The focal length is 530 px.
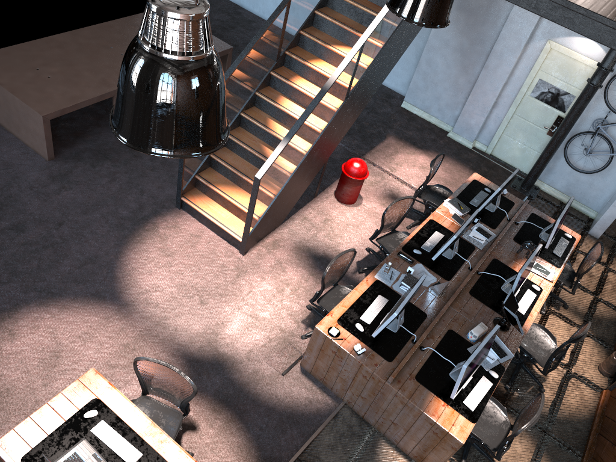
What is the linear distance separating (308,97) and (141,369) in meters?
4.12

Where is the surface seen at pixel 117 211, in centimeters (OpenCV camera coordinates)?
(-246, -25, 686)

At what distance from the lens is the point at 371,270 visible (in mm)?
7149

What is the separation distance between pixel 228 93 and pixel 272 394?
11.9ft

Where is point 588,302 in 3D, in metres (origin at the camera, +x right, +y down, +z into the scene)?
(4.03, 1.04, 7.69)

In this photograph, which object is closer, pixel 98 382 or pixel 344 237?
pixel 98 382

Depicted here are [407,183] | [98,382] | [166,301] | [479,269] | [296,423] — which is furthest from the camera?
[407,183]

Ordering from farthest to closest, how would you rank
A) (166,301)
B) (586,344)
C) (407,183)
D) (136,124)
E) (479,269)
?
1. (407,183)
2. (586,344)
3. (479,269)
4. (166,301)
5. (136,124)

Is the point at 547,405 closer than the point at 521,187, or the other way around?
the point at 547,405

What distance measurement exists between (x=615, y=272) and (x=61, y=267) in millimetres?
7963

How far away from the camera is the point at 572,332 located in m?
7.20

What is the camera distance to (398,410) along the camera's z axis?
17.0 ft

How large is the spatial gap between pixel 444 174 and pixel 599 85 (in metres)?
2.63

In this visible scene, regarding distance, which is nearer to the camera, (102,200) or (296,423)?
(296,423)

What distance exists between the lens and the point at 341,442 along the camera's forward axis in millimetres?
5351

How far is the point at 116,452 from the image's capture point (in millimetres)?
4074

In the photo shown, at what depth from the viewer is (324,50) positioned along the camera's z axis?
281 inches

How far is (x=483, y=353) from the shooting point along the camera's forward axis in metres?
5.18

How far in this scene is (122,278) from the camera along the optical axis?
6154 mm

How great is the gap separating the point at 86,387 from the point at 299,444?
2.10 meters

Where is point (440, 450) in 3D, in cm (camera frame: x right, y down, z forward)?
(126, 209, 506)

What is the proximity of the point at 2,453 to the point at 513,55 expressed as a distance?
873 cm

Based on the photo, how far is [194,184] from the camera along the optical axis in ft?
23.5
